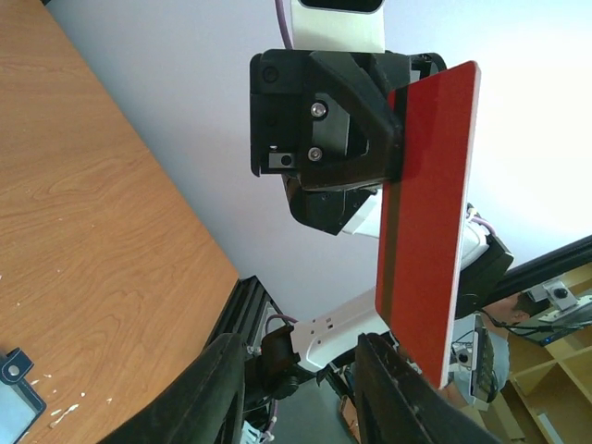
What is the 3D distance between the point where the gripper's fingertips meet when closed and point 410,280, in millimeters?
45

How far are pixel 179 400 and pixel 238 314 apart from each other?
2.287 feet

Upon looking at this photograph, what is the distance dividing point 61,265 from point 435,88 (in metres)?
0.469

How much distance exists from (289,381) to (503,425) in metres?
3.658

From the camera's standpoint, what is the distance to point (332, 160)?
6.96 inches

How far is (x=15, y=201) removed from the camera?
0.419 m

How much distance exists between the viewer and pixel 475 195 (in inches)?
30.19

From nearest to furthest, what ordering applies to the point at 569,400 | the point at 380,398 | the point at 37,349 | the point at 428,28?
the point at 380,398 < the point at 37,349 < the point at 428,28 < the point at 569,400

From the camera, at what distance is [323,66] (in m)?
0.155

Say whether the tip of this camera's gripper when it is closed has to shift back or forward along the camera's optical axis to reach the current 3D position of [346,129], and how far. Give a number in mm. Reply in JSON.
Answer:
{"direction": "forward", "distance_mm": 75}

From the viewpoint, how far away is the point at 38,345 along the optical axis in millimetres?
364

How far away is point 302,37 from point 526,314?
0.894 meters

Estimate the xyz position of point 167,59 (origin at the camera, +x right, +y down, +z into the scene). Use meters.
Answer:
(-0.256, -0.334, 0.735)

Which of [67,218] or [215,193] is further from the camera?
[215,193]

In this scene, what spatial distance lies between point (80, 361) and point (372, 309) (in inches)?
13.86

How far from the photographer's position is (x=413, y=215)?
0.369ft

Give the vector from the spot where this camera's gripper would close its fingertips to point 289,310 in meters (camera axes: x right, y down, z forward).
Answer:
(-0.009, 0.184, 0.815)

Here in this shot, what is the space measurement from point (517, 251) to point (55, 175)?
2.915ft

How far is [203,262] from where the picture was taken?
71.3 cm

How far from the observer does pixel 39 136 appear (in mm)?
501

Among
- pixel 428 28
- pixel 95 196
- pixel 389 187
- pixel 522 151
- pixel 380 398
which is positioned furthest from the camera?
pixel 522 151

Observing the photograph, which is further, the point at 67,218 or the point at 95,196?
the point at 95,196

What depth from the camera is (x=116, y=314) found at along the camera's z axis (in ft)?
1.531

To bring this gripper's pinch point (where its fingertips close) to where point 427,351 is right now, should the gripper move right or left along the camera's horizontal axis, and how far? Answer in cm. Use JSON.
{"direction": "right", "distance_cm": 3.8}

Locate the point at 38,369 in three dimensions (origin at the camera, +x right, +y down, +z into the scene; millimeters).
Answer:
(-251, 144, 353)

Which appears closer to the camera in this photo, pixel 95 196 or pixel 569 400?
pixel 95 196

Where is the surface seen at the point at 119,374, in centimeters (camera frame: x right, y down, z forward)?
(-20.7, 18.0, 42.8)
